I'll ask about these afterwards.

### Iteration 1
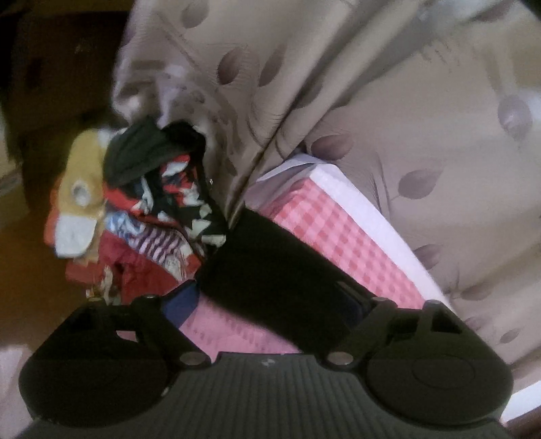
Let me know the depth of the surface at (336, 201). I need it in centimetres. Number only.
34.5

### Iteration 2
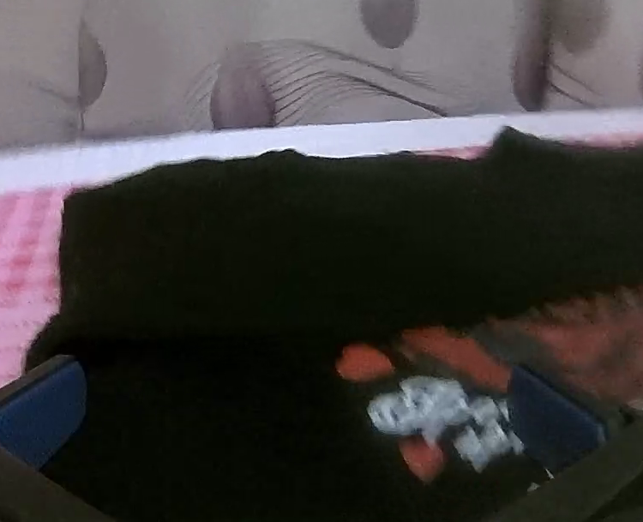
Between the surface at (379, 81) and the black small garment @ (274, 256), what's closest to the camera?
black small garment @ (274, 256)
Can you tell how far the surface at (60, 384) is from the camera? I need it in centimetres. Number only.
12.3

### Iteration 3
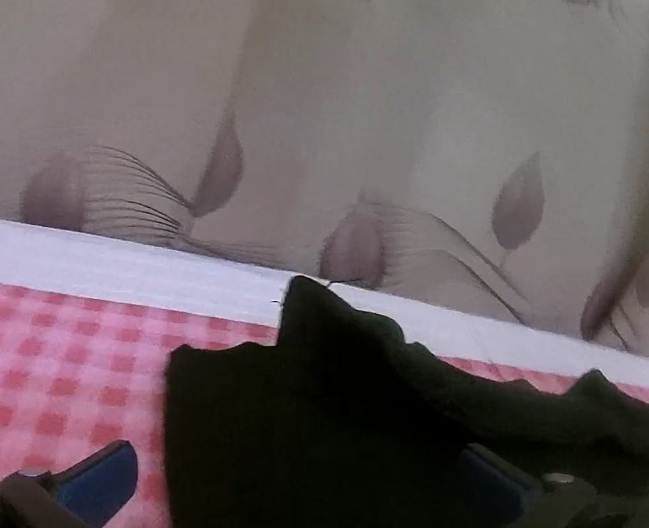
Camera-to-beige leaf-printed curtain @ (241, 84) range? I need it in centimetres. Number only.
32.7
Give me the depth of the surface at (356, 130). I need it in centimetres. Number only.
35.8
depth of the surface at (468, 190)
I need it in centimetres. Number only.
39.8

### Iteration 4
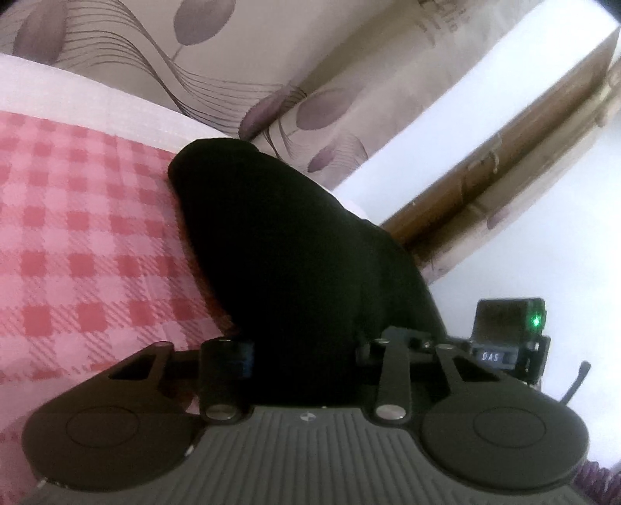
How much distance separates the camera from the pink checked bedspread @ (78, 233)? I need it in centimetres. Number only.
10.2
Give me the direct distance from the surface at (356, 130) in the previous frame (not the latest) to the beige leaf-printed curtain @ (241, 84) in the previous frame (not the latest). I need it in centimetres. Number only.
9.0
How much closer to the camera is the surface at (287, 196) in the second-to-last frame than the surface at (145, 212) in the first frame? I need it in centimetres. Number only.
9.8
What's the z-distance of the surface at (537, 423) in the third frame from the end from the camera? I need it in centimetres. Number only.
12.4
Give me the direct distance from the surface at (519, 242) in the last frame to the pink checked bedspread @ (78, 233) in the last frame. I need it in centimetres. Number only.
172.8
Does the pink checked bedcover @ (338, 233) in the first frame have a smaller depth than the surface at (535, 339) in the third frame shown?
Yep
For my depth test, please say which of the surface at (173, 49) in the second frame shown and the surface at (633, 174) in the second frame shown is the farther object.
surface at (173, 49) in the second frame shown
